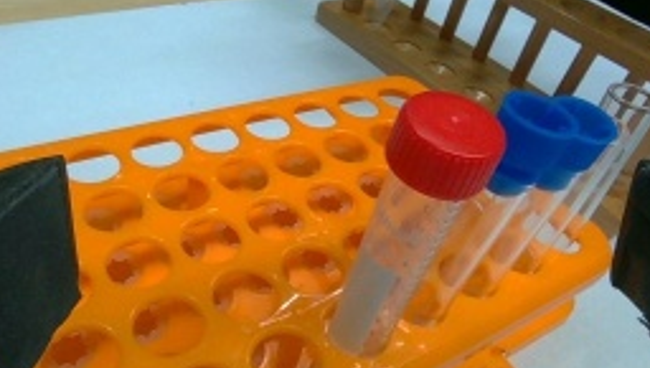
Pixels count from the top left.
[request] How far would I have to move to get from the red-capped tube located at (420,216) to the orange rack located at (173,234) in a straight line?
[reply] roughly 8.2 cm
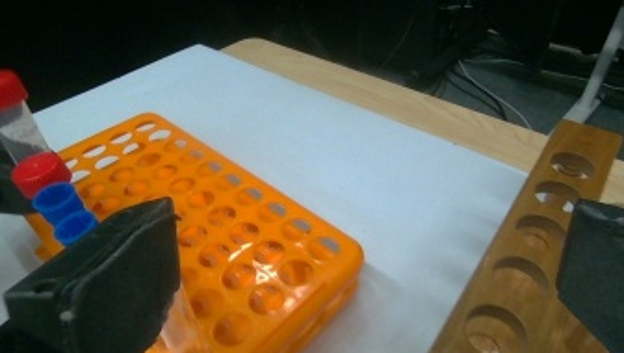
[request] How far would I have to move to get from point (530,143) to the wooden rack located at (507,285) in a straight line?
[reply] roughly 28.7 cm
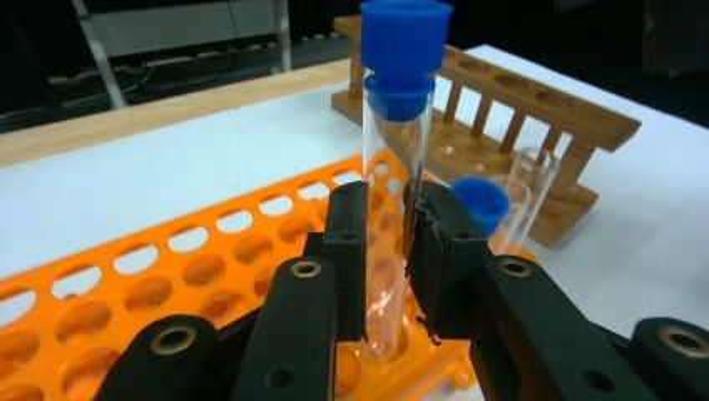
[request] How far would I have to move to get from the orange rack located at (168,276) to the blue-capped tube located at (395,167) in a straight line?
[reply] roughly 12.2 cm
